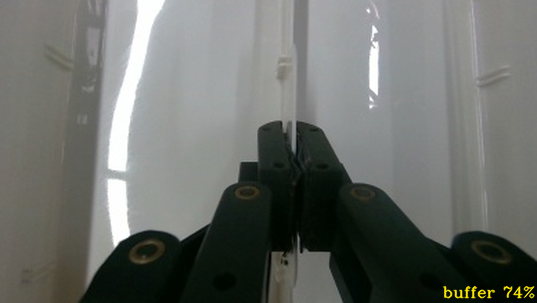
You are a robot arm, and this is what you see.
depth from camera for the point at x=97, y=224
Approximately 16.7 cm.
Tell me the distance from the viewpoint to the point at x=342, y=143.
Approximately 18.1 cm.
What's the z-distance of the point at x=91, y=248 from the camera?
Approximately 16.6 cm.
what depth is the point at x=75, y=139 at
Approximately 16.7 cm.
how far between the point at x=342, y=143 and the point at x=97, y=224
Approximately 14.9 cm.
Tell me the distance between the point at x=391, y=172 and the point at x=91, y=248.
Approximately 17.8 cm.
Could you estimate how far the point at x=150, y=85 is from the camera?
Approximately 17.8 cm.
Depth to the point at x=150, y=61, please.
Approximately 17.9 cm.
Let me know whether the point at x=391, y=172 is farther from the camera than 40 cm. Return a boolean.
False
